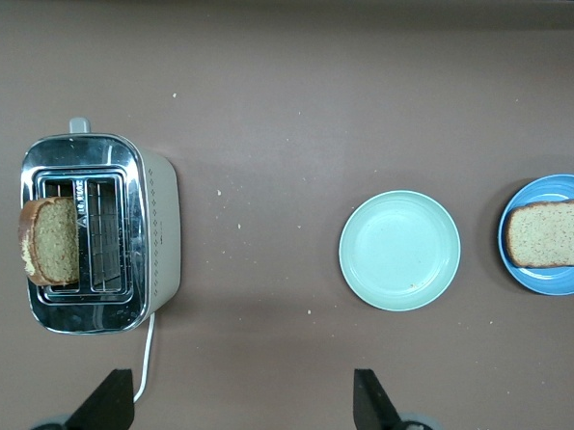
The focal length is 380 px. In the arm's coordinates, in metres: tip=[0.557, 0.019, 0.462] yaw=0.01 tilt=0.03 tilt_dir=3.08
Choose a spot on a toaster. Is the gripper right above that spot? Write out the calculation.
Toaster: pixel (154, 241)
Where the gripper would land: (271, 248)
Offset right in the picture ≈ -0.145 m
Offset up in the picture ≈ 0.030 m
Picture right, in the arm's axes = (cos(yaw), sin(yaw)) = (cos(0.01), sin(0.01)) = (1.000, 0.010)
Picture up, in the arm's axes = (-sin(yaw), cos(yaw)) = (-0.010, 1.000)
Move = offset right · picture right + offset up · picture up = -0.145 · (1.000, 0.010) + 0.030 · (-0.010, 1.000) = (-0.145, 0.029) m
Goal = tip + move = (0.557, 0.019) + (-0.145, 0.029) = (0.412, 0.048) m
Length of the move = √((-0.145)² + 0.029²) = 0.148 m
Lined up (within 0.02 m)? 0.148 ≥ 0.02, so no
